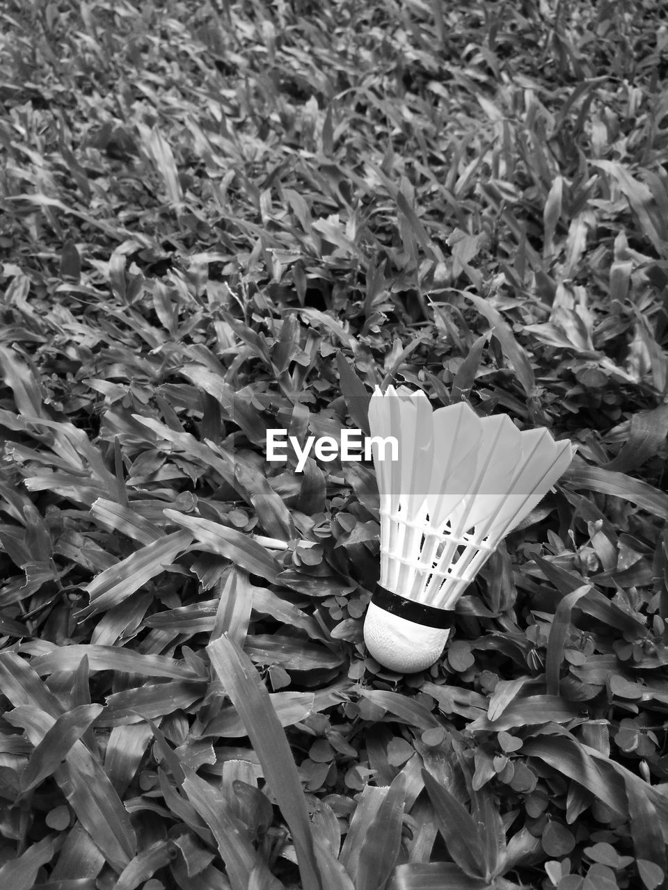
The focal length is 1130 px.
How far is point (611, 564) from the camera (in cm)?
39.3
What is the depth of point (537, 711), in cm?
35.6
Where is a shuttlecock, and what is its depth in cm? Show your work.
Pixel: (444, 514)
Edges: (391, 667), (476, 416)
Size in pixels = sqrt((476 - 391)^2 + (667 - 416)^2) = 265 px
Real size: about 8.1 cm
Distance = focal length * real size / size in pixels = 1130 * 8.1 / 265 = 34.5 cm
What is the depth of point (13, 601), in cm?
39.9
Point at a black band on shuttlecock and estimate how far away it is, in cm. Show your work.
Pixel: (412, 610)
Edges: (373, 595), (454, 623)
Size in pixels = sqrt((454 - 373)^2 + (623 - 595)^2) = 86 px
Real size: about 2.7 cm
Distance = focal length * real size / size in pixels = 1130 * 2.7 / 86 = 35.5 cm
